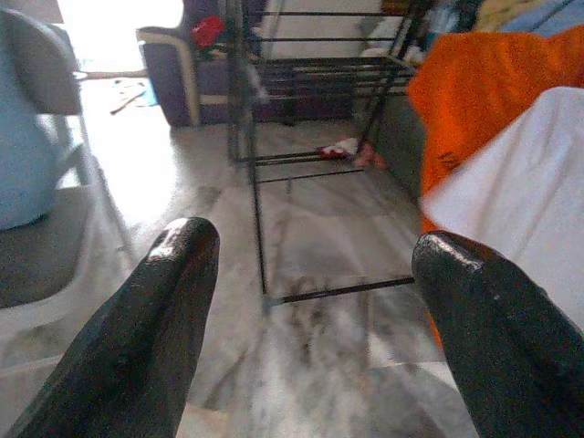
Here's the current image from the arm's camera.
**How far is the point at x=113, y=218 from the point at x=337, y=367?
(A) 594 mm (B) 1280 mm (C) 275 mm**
(A) 594 mm

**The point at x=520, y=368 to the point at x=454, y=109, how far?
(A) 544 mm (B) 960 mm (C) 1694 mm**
(A) 544 mm

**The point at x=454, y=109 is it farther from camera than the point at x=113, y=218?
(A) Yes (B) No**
(B) No

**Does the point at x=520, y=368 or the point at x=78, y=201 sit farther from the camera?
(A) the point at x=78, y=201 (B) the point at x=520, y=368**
(A) the point at x=78, y=201

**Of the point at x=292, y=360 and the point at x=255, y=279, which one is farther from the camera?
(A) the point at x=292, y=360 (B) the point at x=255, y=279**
(B) the point at x=255, y=279

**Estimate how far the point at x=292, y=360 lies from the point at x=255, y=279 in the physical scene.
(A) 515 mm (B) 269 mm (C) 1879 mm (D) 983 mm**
(B) 269 mm

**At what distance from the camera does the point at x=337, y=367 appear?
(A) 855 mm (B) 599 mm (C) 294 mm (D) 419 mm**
(A) 855 mm

